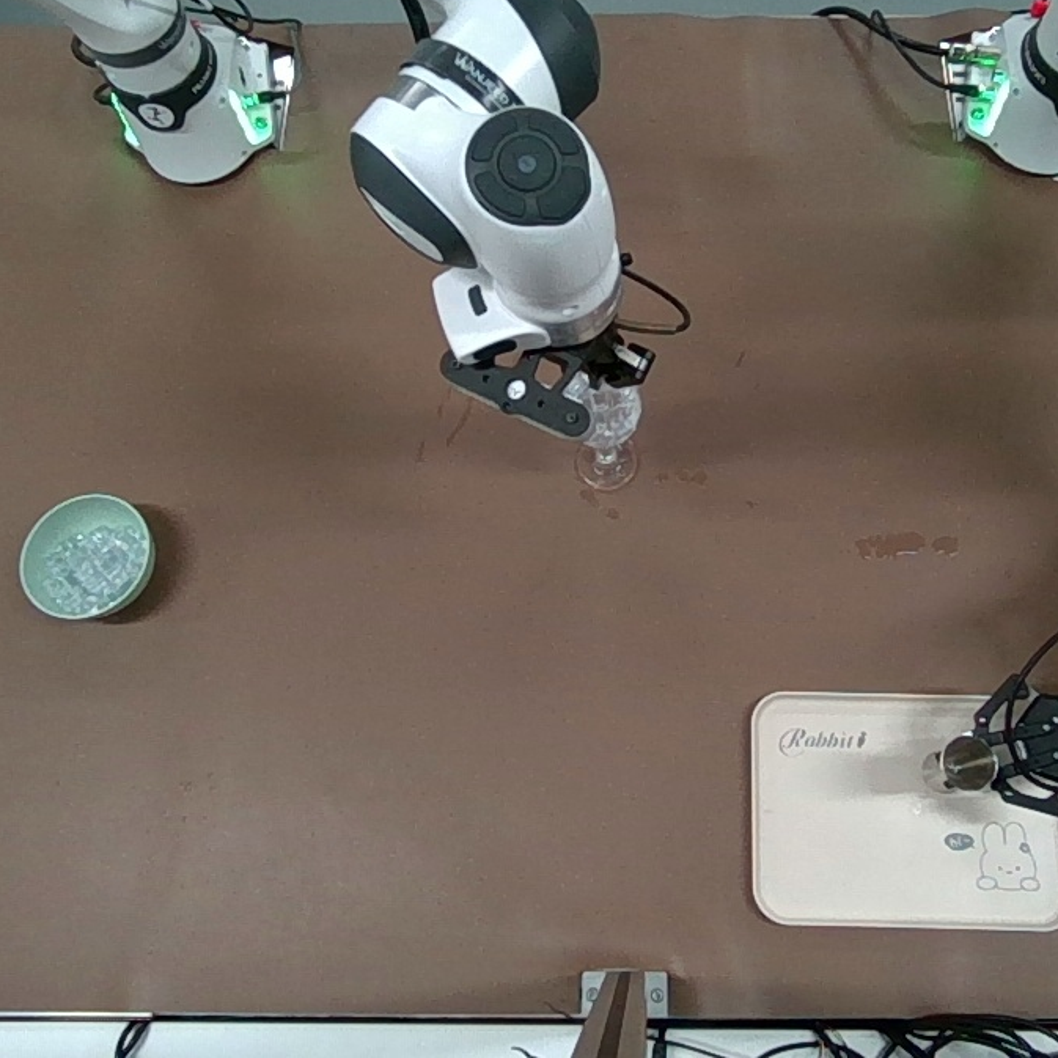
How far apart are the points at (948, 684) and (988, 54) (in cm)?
76.6
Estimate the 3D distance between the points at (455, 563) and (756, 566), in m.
0.324
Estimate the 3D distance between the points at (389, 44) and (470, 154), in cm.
93.2
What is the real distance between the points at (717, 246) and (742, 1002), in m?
0.820
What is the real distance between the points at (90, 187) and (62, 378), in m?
0.262
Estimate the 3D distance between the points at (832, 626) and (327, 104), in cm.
91.4
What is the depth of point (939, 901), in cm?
98.3
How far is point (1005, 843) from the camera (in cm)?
100.1
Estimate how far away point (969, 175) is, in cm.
128.1
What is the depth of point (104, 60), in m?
1.118
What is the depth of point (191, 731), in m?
1.061
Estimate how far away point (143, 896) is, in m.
1.005
